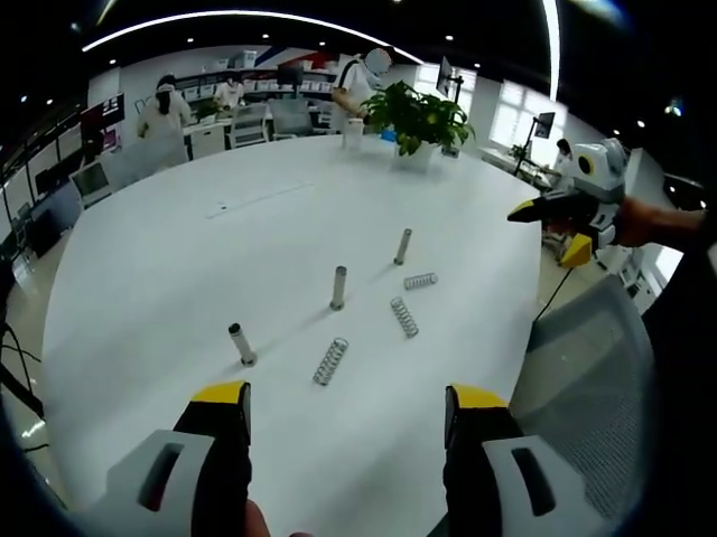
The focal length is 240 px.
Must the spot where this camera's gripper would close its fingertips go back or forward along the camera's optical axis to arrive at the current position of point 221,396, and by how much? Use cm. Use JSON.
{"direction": "back", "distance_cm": 3.0}

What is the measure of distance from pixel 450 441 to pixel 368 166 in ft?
2.65

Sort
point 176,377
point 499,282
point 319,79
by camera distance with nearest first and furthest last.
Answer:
point 176,377 → point 499,282 → point 319,79

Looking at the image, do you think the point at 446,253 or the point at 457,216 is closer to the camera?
the point at 446,253

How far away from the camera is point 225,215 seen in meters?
0.41

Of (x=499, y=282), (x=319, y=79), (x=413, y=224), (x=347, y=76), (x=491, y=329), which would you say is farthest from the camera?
(x=319, y=79)

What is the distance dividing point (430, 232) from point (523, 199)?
845 mm

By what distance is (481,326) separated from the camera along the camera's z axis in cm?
28.5

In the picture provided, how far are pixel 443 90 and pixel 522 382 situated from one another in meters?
2.28

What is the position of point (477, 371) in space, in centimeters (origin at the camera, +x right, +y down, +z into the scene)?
(14.4, 10.8, 23.2)

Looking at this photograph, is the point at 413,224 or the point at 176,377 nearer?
the point at 176,377

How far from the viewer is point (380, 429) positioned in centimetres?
18.2

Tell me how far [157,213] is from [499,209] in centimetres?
98.6

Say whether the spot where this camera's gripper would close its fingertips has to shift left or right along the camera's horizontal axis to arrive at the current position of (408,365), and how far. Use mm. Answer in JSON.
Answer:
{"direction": "right", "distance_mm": 55}

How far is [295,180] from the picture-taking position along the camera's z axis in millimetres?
576

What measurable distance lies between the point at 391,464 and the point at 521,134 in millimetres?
5685

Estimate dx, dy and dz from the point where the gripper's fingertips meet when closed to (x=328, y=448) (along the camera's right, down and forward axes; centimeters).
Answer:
(-2.4, 8.5, 4.8)

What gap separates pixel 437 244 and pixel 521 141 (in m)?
5.33

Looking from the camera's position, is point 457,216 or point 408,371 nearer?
point 408,371

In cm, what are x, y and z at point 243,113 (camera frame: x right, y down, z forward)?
(-130.2, -197.8, 210.0)

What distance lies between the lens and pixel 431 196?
61.1 cm

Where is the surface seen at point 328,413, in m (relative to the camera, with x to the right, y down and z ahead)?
(-0.022, 0.121, 0.189)

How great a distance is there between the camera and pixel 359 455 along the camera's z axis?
161 mm

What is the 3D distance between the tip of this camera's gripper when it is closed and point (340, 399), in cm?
10.1

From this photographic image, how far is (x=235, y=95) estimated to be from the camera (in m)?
2.75

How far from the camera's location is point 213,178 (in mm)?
572

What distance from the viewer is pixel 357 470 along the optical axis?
0.495 feet
